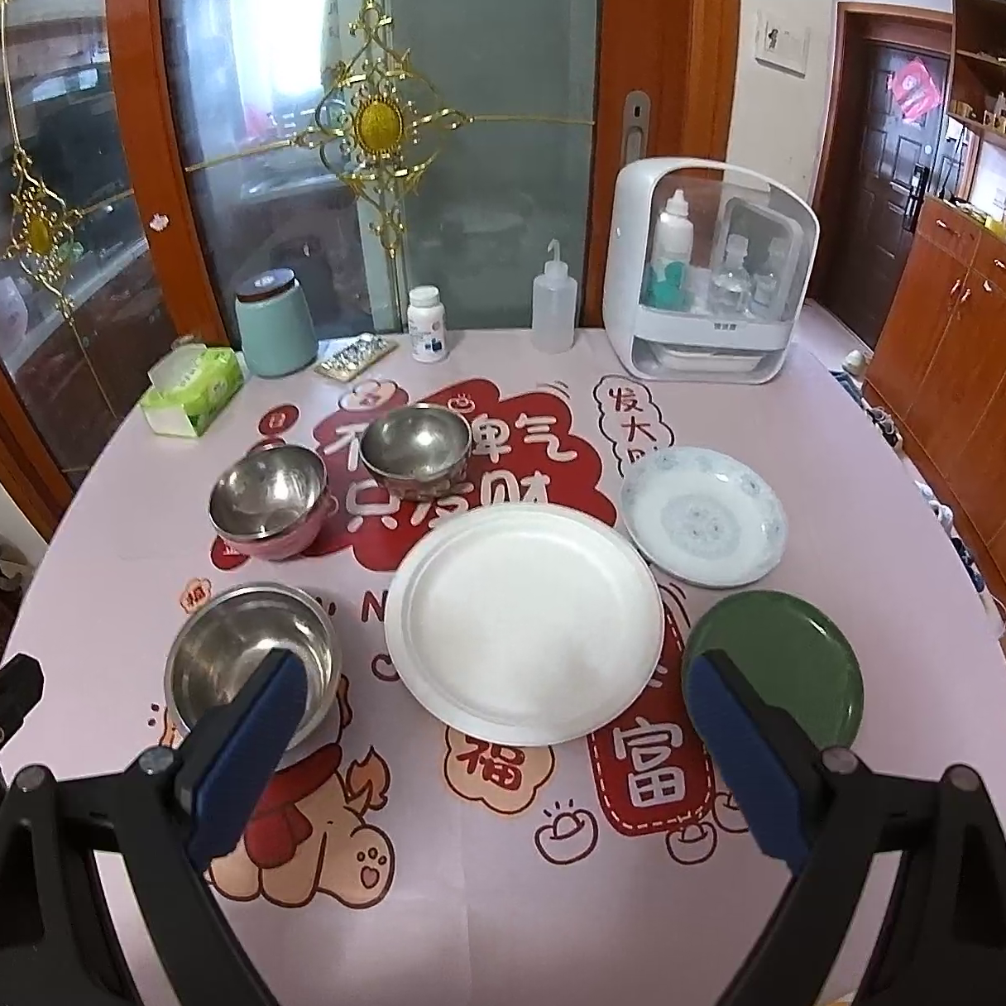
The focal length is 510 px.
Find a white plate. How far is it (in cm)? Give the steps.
Location: (524, 615)
Opposite edges: (385, 625), (663, 625)
Size in the image = 663 - 385 = 278 px
Physical size ~ 22.8 cm
Distance = focal length * physical size / size in the image = 510 * 22.8 / 278 = 41.8 cm
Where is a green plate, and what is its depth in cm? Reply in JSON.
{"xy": [795, 657], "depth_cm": 37.1}
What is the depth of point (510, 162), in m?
0.588
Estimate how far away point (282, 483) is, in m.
0.464
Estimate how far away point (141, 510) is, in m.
0.507
